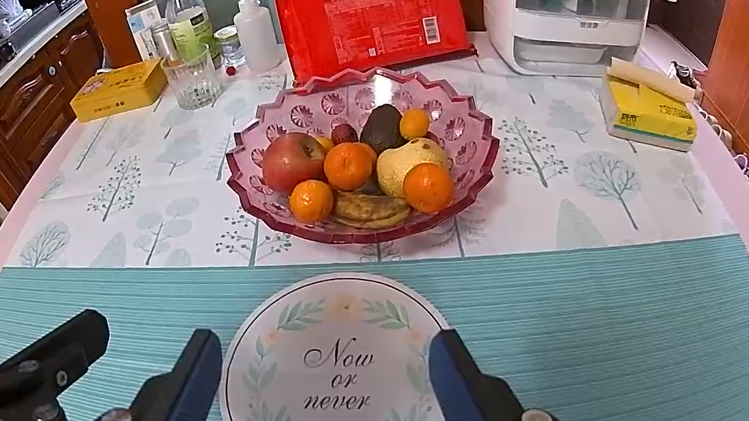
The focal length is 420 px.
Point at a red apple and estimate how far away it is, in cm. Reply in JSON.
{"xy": [292, 160], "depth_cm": 40.0}
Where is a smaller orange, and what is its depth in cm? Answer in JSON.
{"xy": [311, 198], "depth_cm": 38.2}
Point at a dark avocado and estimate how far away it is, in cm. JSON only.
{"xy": [381, 124], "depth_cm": 44.8}
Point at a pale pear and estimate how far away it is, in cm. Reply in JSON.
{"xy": [402, 165], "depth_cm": 38.3}
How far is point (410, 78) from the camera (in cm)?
48.1
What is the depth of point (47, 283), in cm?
44.7
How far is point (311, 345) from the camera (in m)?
0.353
